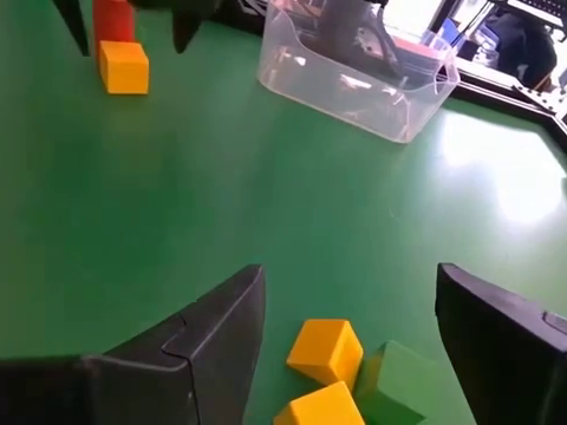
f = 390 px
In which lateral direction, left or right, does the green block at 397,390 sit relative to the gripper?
Right
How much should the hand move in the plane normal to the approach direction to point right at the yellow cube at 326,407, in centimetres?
0.6 cm left; 8.1 cm down
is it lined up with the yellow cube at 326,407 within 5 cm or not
No
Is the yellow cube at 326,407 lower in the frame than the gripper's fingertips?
Yes
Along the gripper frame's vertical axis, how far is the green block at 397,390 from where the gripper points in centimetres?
8.7 cm down
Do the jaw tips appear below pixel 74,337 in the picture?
No
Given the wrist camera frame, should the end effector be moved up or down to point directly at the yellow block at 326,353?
Down
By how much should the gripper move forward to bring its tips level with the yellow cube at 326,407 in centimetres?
About 3.0 cm
